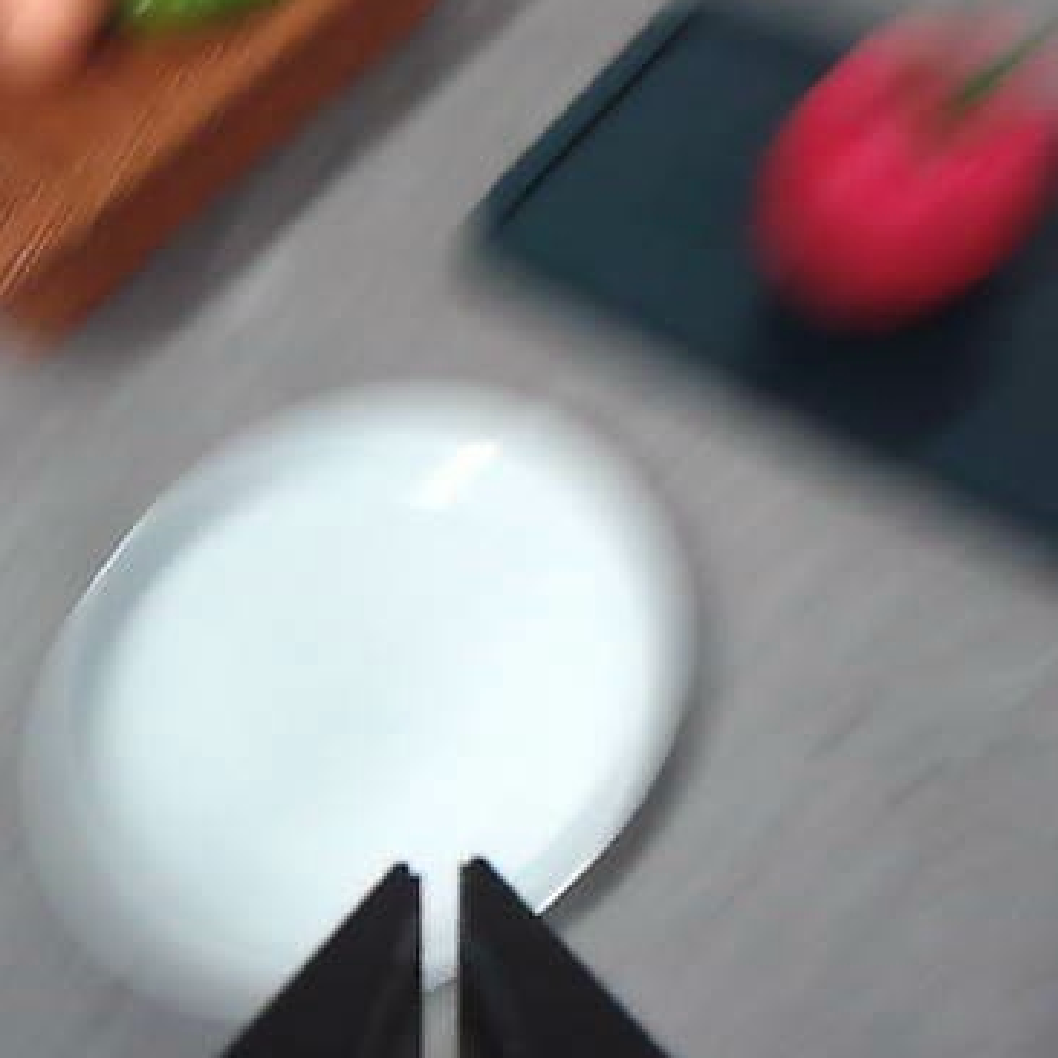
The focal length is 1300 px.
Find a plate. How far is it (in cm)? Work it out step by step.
Position in the image: (394, 637)
Edge pixels: (99, 958), (606, 451)
Span in the image = sqrt((606 - 99)^2 + (958 - 451)^2) = 717 px
Real span: about 22.1 cm
Depth = focal length * real span / span in the image = 1300 * 22.1 / 717 = 40.1 cm
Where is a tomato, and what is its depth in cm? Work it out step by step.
Position in the image: (914, 169)
Edge pixels: (823, 78), (1005, 260)
Span in the image = sqrt((1005 - 823)^2 + (260 - 78)^2) = 257 px
Real span: about 7.8 cm
Depth = focal length * real span / span in the image = 1300 * 7.8 / 257 = 39.5 cm
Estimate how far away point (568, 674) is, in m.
0.386
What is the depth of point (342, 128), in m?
0.530
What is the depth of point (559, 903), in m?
0.354
